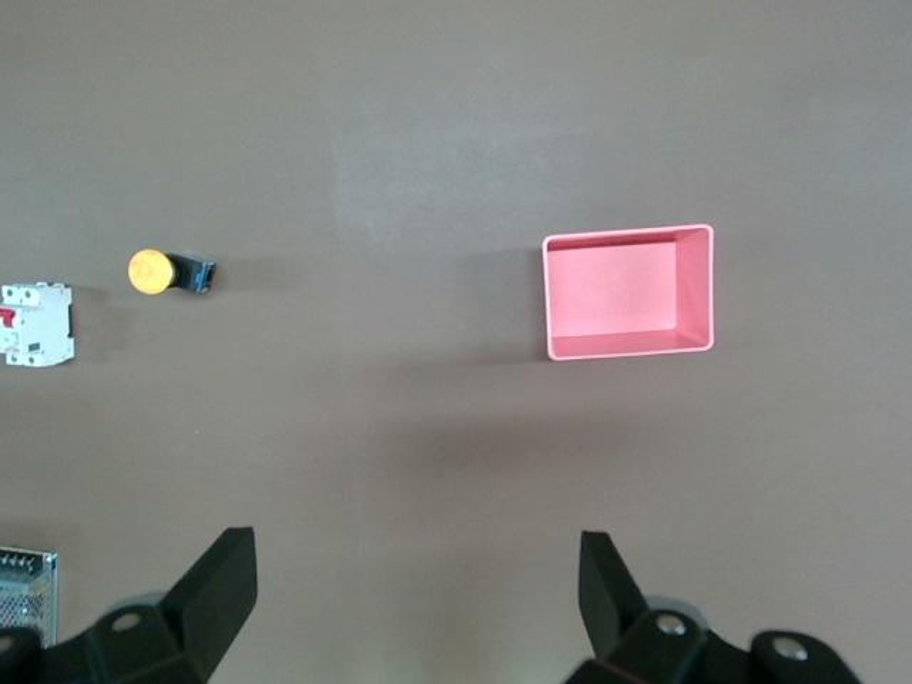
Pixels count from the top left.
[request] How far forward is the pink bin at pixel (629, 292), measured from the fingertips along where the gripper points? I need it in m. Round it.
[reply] about 0.39 m
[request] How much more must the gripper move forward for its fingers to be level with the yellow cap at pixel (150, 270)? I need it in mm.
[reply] about 327 mm
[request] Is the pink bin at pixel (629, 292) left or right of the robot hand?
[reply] right
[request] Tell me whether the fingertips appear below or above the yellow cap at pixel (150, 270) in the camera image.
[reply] below
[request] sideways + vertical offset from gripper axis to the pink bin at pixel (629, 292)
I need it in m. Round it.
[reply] right by 0.18 m, then up by 0.07 m
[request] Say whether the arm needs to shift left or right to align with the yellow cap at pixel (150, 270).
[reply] left
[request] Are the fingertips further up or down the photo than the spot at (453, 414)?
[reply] down
